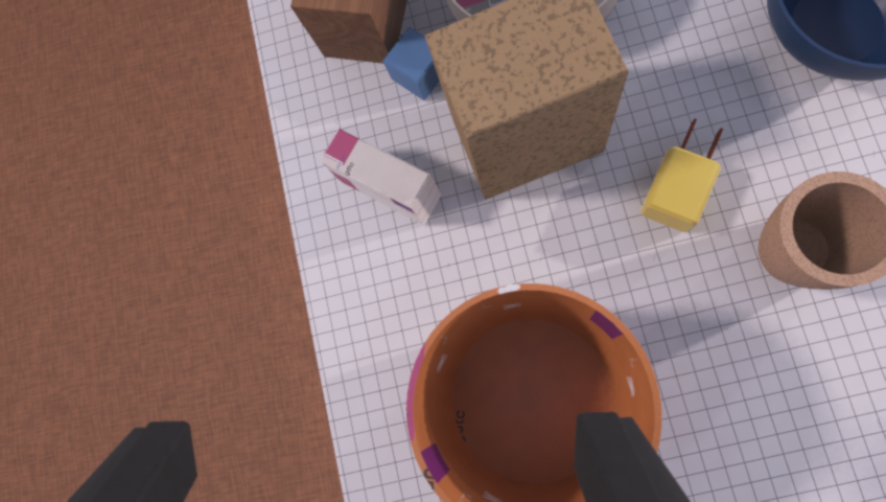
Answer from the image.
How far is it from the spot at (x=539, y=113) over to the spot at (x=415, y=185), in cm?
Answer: 7.5 cm
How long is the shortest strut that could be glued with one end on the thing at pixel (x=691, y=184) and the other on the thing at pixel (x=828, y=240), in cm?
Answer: 2.6 cm
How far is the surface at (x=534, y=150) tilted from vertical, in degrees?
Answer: 0°
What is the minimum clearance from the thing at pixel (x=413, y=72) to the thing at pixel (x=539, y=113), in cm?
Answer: 2.0 cm
